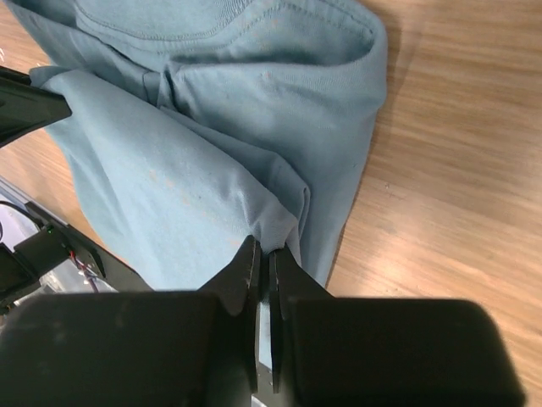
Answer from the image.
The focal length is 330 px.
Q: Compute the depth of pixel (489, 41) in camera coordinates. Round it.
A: 0.10 meters.
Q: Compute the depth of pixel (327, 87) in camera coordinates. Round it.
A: 0.13 meters.
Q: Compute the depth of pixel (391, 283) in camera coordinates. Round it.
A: 0.18 meters.
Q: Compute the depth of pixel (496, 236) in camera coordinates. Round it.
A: 0.14 meters.
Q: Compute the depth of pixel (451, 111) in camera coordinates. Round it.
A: 0.12 meters.
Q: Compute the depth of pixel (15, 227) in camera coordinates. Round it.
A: 0.78 meters.
